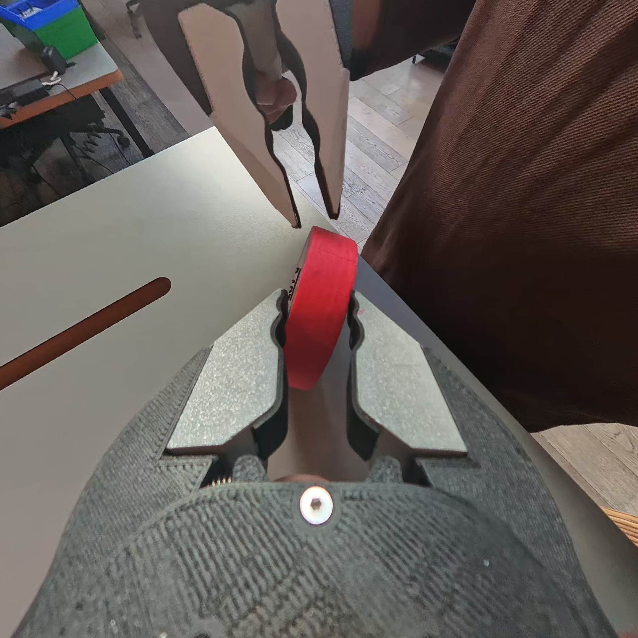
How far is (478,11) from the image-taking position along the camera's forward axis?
0.157 m

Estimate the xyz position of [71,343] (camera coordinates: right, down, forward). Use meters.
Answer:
(-0.205, 0.021, 0.222)

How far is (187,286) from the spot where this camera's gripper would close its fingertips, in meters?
0.144

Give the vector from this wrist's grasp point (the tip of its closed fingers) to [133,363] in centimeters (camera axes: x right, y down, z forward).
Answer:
(-14.6, 5.0, 5.9)

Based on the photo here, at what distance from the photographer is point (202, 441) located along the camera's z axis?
0.212 feet

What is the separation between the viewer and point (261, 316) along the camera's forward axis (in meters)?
0.110

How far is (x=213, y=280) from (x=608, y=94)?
0.833 ft

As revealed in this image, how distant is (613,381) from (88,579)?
9.53 inches

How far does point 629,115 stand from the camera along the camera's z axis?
10.6 cm

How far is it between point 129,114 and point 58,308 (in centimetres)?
265.5

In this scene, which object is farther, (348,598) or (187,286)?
(187,286)

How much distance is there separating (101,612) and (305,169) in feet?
6.313

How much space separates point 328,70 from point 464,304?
0.548 feet

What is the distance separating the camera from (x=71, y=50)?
3.418 feet

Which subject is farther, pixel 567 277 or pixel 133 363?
pixel 133 363

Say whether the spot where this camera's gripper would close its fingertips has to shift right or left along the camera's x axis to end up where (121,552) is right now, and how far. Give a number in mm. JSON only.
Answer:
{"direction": "left", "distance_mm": 32}

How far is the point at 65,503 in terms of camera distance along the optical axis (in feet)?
0.578

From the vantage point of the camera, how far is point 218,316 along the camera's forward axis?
0.734 feet

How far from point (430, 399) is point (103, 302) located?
0.274m

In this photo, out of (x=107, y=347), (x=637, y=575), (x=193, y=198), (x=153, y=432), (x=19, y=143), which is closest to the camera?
(x=153, y=432)

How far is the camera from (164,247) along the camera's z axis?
0.833 feet

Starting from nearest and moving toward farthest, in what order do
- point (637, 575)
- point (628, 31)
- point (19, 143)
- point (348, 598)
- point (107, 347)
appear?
1. point (348, 598)
2. point (628, 31)
3. point (637, 575)
4. point (107, 347)
5. point (19, 143)

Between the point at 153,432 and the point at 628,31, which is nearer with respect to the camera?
the point at 153,432

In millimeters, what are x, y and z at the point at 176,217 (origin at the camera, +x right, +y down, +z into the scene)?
(-143, -102, 268)

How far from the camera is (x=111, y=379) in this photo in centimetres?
20.7

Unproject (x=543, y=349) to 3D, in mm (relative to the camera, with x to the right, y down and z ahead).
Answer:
(146, 20, 174)

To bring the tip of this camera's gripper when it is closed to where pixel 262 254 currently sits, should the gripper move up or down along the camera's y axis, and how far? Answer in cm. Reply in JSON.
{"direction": "up", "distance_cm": 4.5}
